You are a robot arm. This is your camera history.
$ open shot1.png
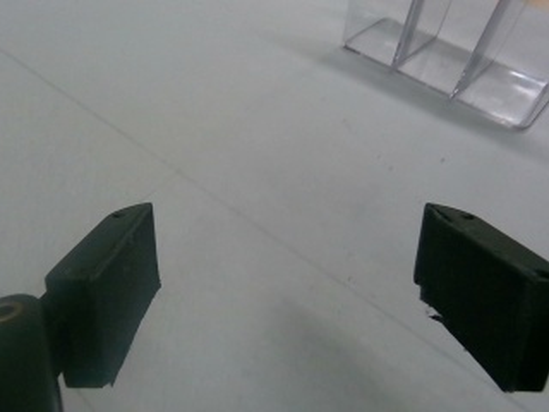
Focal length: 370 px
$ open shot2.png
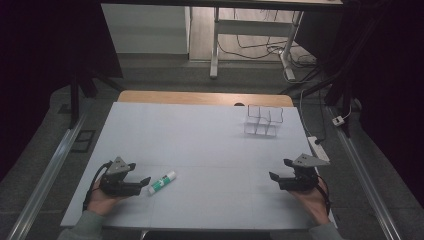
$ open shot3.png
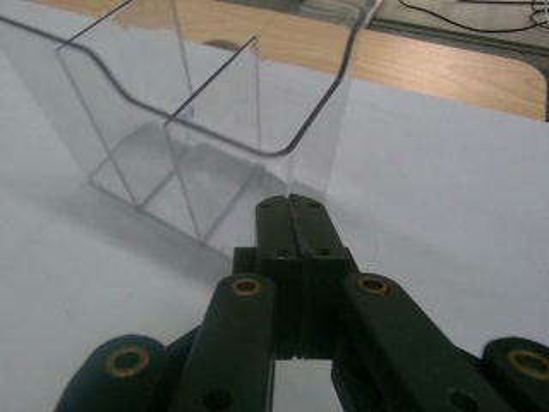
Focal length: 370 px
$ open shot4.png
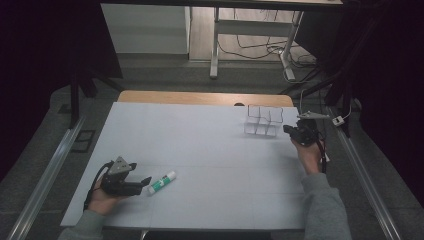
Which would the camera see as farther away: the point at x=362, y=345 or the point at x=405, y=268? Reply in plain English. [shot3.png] As for the point at x=362, y=345 and the point at x=405, y=268, the farther away is the point at x=405, y=268.
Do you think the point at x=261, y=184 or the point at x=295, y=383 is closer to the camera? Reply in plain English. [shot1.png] Comparing the point at x=261, y=184 and the point at x=295, y=383, the smaller distance from the camera belongs to the point at x=295, y=383.
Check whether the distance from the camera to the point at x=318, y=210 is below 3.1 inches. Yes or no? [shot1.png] no
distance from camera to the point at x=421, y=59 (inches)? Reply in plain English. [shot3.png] In camera coordinates, the point at x=421, y=59 has a depth of 12.2 inches.
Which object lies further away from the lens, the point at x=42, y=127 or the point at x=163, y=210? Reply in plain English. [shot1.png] When the point at x=42, y=127 and the point at x=163, y=210 are compared by camera distance, the farther is the point at x=42, y=127.
